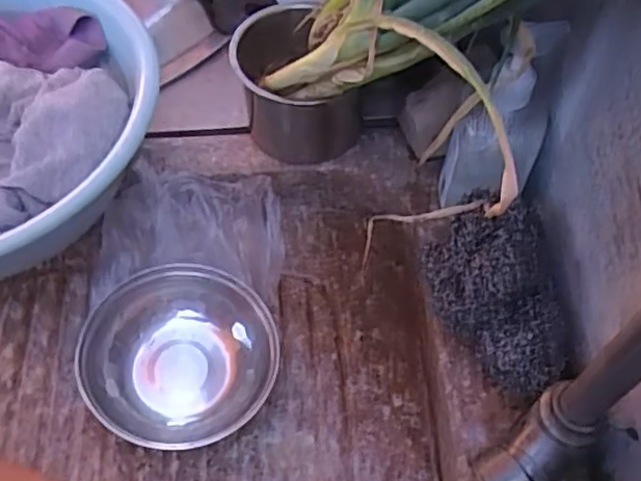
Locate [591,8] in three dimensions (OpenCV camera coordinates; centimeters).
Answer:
(16.2, -13.8, 40.0)

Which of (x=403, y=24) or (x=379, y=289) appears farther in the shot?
(x=379, y=289)

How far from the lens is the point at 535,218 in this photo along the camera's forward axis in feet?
1.541

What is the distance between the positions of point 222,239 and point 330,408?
15.8cm

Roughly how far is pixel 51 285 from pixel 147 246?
0.282 feet

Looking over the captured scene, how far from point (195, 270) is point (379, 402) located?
17.5 cm

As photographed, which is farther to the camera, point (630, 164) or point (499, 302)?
point (499, 302)

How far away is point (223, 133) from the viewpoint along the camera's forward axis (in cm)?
60.3

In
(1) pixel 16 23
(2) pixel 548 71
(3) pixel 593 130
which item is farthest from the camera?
(1) pixel 16 23

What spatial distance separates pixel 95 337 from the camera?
49.2 centimetres

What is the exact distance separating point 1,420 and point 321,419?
22.8 centimetres

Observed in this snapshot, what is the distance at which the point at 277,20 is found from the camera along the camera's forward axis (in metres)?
0.571

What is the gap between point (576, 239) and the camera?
450 millimetres

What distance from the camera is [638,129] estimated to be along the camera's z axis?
35.7cm

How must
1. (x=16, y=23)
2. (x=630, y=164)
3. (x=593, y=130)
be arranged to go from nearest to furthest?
(x=630, y=164) → (x=593, y=130) → (x=16, y=23)

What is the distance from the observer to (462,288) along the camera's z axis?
448mm

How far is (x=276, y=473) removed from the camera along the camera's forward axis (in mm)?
488

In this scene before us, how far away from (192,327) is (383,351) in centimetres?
15.5

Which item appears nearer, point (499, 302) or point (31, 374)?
point (499, 302)

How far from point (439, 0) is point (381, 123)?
24.3 centimetres

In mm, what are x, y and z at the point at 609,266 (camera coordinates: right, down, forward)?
(176, 16, 404)

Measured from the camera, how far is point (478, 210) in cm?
45.9

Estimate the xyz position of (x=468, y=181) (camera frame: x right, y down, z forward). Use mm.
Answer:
(108, -43, 490)
